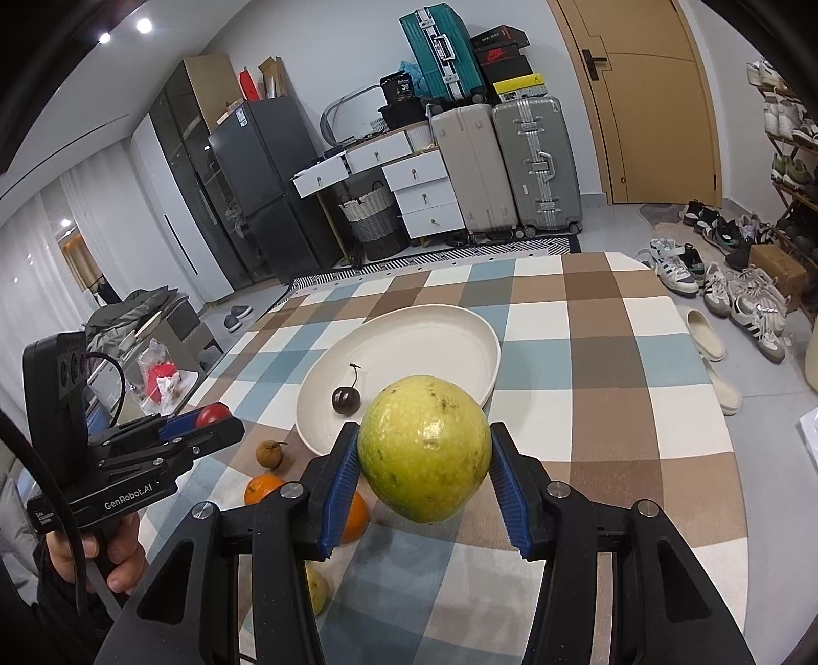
Prompt: Moving the small brown fruit @ [270, 453] so it sits at the yellow-green guava: farther from the camera, or closer to the camera?
Response: Closer

Prompt: in the image, relative to the small brown fruit @ [270, 453], is the yellow-green guava left or right?
Response: Right

Prompt: In the robot's view, is the yellow-green guava wider than 7.4 centimetres? (yes/no)
Response: No

